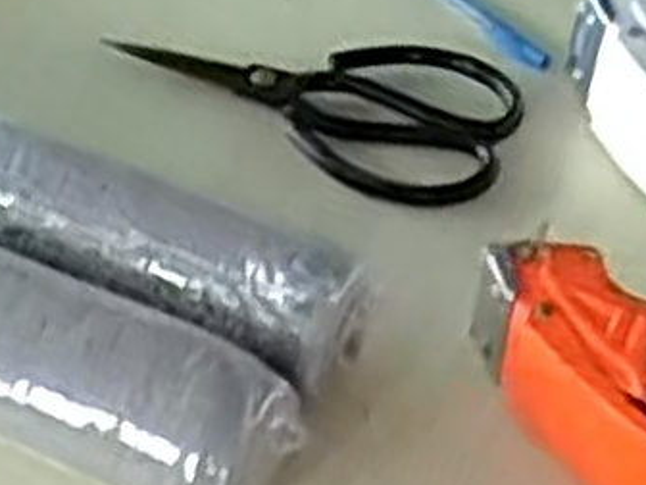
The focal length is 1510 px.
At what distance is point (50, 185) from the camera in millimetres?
608

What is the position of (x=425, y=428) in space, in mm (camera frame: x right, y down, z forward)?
(42, 77, 621)

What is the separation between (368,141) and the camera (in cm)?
70.6

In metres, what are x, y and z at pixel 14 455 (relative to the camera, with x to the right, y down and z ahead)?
(-0.119, 0.082, 0.582)

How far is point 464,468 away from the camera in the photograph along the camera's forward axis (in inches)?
23.78

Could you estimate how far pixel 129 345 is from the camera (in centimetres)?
55.8

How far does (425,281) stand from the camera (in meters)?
0.66

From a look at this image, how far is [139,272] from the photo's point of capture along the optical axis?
59.9cm

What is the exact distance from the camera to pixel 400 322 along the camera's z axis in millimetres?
642

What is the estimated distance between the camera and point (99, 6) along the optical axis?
0.77 m

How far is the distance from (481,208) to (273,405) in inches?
6.88

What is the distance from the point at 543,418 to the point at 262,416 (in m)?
0.11

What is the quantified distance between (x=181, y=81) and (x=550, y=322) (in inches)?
9.76

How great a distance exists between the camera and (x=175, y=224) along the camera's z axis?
1.965 ft

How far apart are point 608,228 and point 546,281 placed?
0.11 meters

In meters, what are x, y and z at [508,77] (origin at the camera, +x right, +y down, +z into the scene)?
(0.090, -0.080, 0.736)

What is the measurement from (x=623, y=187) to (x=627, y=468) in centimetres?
17.8
